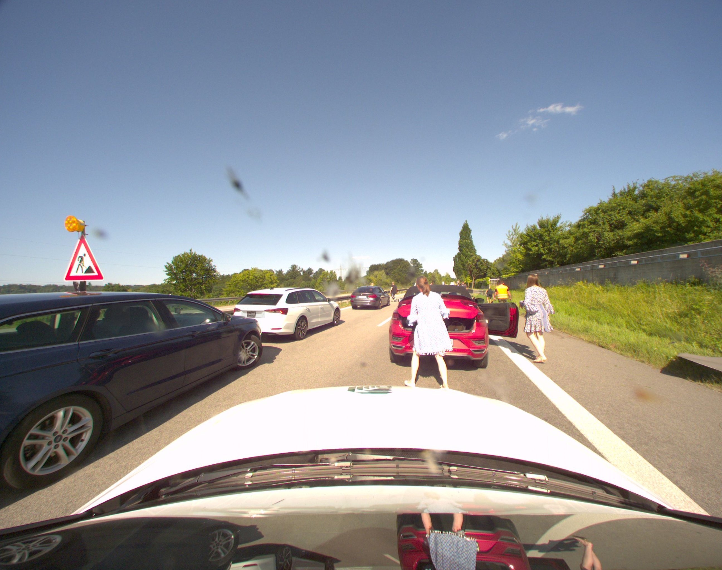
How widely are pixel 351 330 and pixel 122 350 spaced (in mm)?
6805

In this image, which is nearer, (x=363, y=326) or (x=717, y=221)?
(x=363, y=326)

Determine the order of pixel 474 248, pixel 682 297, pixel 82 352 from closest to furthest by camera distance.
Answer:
pixel 82 352, pixel 682 297, pixel 474 248

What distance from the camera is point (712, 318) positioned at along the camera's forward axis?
7156 millimetres

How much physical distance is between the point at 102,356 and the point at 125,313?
91 cm

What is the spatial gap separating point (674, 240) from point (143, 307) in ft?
61.4

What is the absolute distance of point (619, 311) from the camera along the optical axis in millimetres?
10683

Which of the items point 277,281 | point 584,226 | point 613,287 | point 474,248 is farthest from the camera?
point 474,248

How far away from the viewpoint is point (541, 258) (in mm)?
26278

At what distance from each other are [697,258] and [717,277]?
6.77 ft

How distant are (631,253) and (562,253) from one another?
11.0 m

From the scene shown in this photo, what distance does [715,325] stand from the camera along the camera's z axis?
22.6 ft

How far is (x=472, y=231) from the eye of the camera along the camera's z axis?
194 feet

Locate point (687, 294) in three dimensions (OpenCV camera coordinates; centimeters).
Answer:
(1027, 35, 863)

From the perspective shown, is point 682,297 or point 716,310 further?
point 682,297

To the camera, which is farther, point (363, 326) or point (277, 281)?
point (277, 281)

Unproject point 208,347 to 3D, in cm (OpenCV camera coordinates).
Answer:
(-228, 92, 390)

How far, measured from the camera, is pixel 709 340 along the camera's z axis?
665 centimetres

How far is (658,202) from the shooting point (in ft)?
46.1

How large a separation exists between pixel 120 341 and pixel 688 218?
58.4ft

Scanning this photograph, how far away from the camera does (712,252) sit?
9.08 metres

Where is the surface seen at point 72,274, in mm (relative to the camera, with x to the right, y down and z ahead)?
(-6693, -194, 6169)

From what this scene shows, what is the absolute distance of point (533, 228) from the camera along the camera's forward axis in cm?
2495
